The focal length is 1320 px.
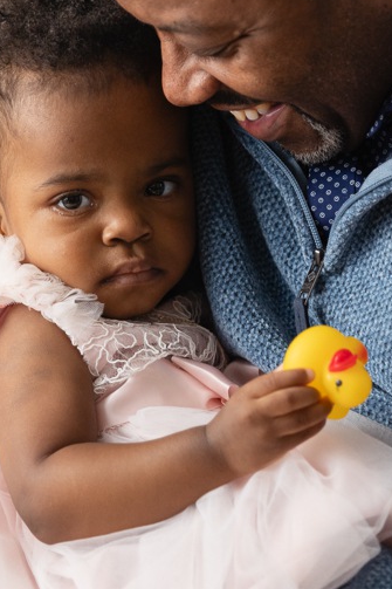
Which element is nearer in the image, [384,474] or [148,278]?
[384,474]

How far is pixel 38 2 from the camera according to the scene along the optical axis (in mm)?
1363

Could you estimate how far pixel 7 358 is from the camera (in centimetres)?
129

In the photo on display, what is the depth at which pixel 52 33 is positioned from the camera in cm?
133

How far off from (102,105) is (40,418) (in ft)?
1.06

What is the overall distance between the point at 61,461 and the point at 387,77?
50 centimetres

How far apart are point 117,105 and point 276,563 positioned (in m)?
0.50

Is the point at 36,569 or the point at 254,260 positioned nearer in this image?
the point at 36,569

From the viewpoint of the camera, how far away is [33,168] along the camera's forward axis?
133 cm

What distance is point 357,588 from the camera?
3.75ft

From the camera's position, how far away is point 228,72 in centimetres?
125

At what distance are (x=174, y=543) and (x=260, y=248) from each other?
0.43m

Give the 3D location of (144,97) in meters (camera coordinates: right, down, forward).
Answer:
(-0.05, -0.20, 1.35)

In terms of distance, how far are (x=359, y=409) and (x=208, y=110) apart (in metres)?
0.37

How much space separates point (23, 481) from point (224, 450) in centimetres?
20

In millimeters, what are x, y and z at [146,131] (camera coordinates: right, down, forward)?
(-50, -166, 1347)

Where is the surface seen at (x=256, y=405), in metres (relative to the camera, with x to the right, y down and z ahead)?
(0.05, 0.09, 1.06)

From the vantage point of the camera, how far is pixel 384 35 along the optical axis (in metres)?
1.28

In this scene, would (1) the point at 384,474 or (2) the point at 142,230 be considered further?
(2) the point at 142,230

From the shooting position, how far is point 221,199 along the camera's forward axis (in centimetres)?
143

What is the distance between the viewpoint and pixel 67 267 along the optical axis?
52.6 inches
